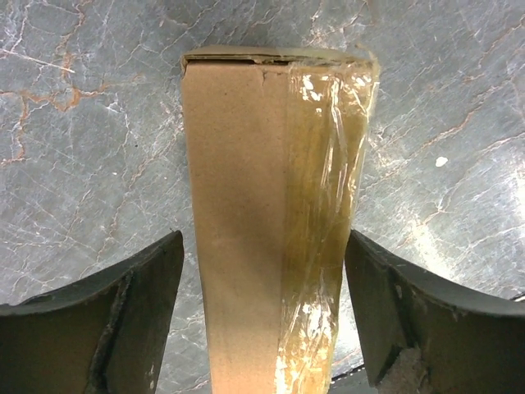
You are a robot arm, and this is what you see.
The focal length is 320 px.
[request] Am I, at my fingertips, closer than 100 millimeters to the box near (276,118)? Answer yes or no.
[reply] Yes.
